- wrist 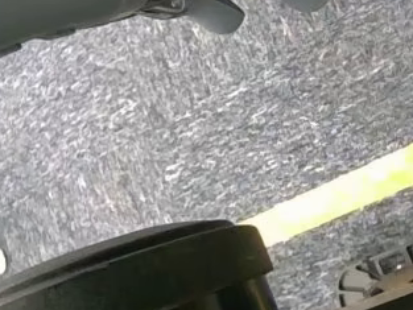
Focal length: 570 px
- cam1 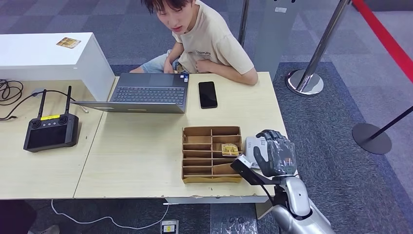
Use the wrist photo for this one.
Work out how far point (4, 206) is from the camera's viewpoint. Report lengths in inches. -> Seen from the camera, point (4, 206) lies at a depth of 42.1 in.
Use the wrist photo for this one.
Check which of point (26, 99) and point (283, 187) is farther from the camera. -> Seen from the camera, of point (26, 99) and point (283, 187) the further one is point (26, 99).
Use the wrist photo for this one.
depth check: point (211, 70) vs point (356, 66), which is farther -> Between point (211, 70) and point (356, 66), the more distant from the lens is point (211, 70).
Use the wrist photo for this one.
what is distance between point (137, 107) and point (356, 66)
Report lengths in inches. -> The segment joining point (137, 107) and point (356, 66) has a length of 14.0 in.
